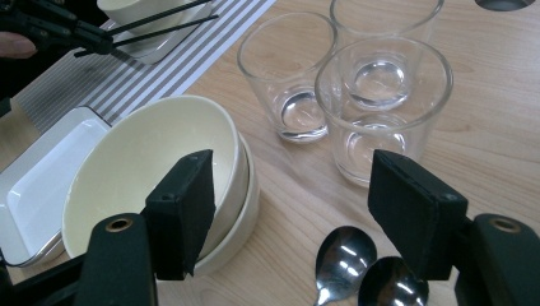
### closer to camera: the spot at pixel (x=241, y=100) or the spot at pixel (x=487, y=176)?
The spot at pixel (x=487, y=176).

### Looking at this photo, what's the depth of the spot at pixel (x=262, y=93)?
20.2 cm.

### Give an estimate of the distance between the spot at pixel (x=121, y=165) and the spot at pixel (x=319, y=47).
18.2 cm.

### Estimate the camera's range to the spot at pixel (x=520, y=235).
6.1 cm.

